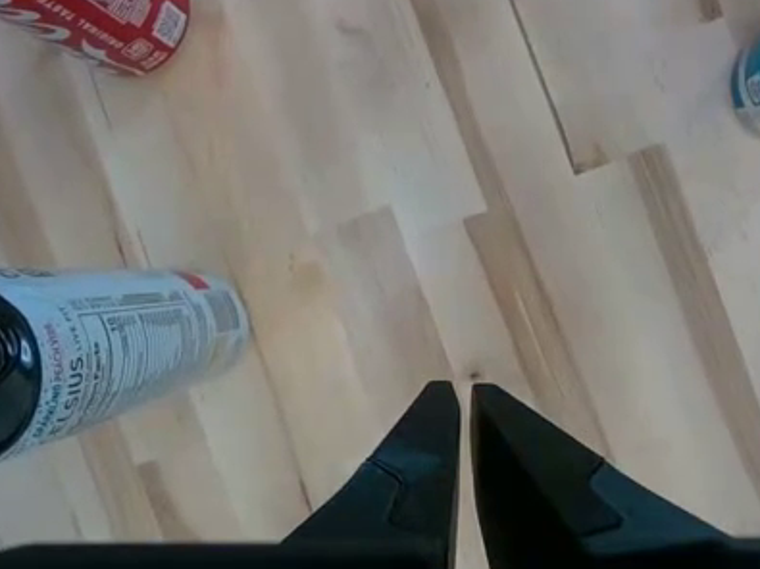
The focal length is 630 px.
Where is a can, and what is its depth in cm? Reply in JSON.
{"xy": [10, 354], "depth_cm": 16.9}
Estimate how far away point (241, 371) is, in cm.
32.1
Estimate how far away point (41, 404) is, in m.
0.169
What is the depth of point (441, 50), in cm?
29.9
